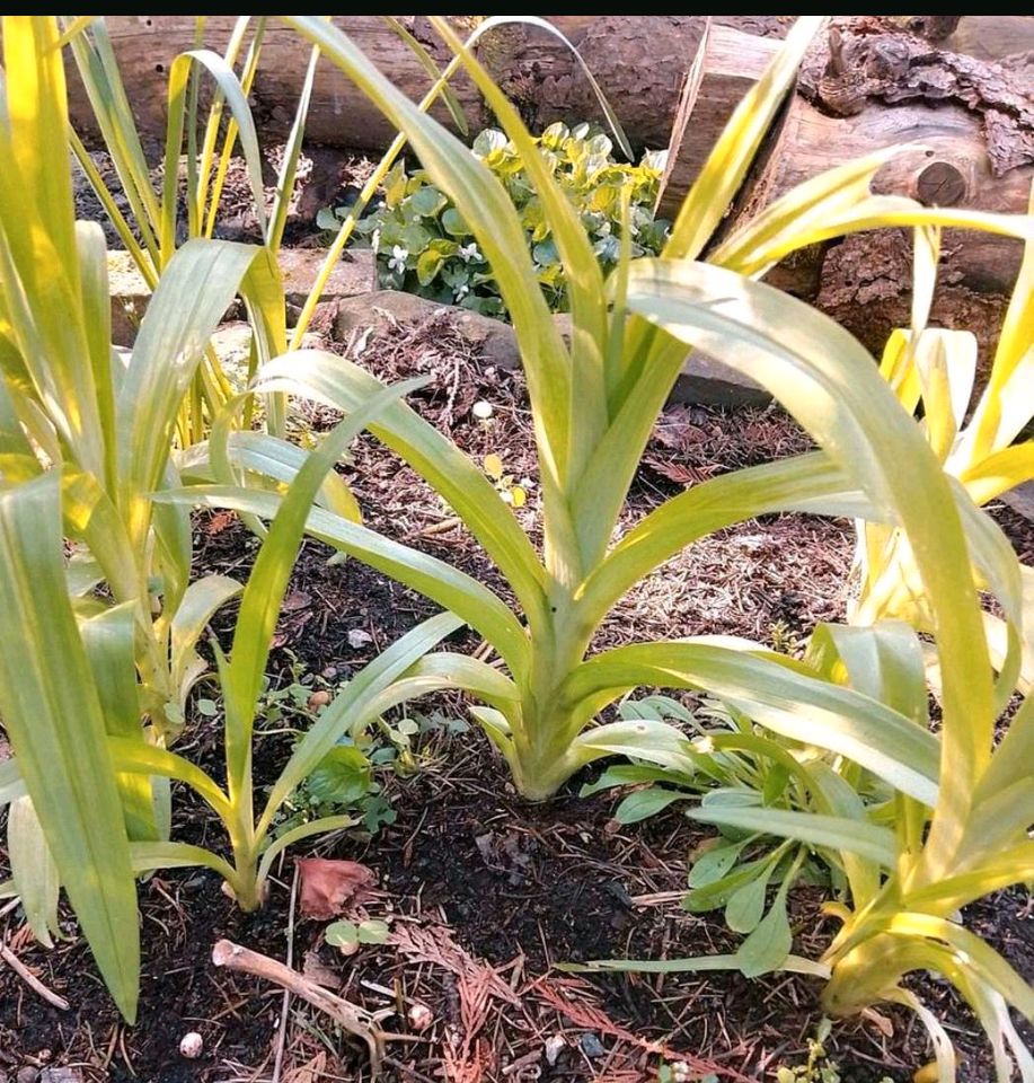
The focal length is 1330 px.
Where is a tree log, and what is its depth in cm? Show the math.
Position in the image: (505, 49)
Opposite edges: (71, 82), (787, 26)
Size in the image = √((787 − 71)² + (82 − 26)²) = 718 px
Actual size ≈ 83.0 cm
Distance = focal length × actual size ÷ size in the image = 1330 × 83.0 ÷ 718 = 153.7 cm
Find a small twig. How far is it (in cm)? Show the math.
Position in the image: (309, 994)
Opposite edges: (219, 942), (383, 1041)
Size in the image = √((383 − 219)² + (1041 − 942)²) = 192 px
Actual size ≈ 10.1 cm
Distance = focal length × actual size ÷ size in the image = 1330 × 10.1 ÷ 192 = 70.0 cm
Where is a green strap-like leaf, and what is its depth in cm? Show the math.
Position in the image: (885, 476)
Opposite edges: (718, 269), (989, 756)
Size in the image = √((989 − 718)² + (756 − 269)²) = 557 px
Actual size ≈ 24.4 cm
Distance = focal length × actual size ÷ size in the image = 1330 × 24.4 ÷ 557 = 58.3 cm
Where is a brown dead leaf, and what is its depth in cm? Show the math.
Position in the image: (332, 886)
Opposite edges: (301, 891), (376, 878)
Size in the image = √((376 − 301)² + (891 − 878)²) = 76 px
Actual size ≈ 4.4 cm
Distance = focal length × actual size ÷ size in the image = 1330 × 4.4 ÷ 76 = 77.0 cm
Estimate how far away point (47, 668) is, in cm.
59.5
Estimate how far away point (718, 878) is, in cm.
76.0
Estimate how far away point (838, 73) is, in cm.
115.6
